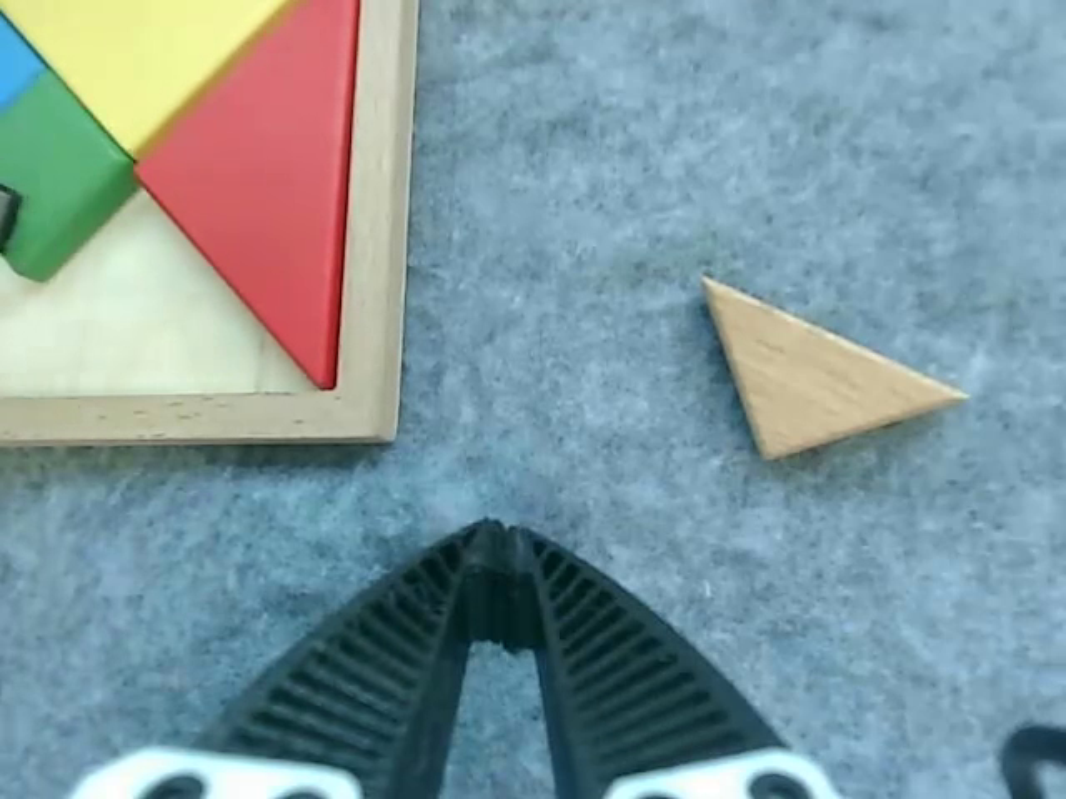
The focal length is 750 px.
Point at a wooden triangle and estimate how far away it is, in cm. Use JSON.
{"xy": [816, 382], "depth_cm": 12.6}
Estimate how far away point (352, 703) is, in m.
0.087
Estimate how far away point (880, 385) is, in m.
0.124
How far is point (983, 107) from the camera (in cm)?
13.6
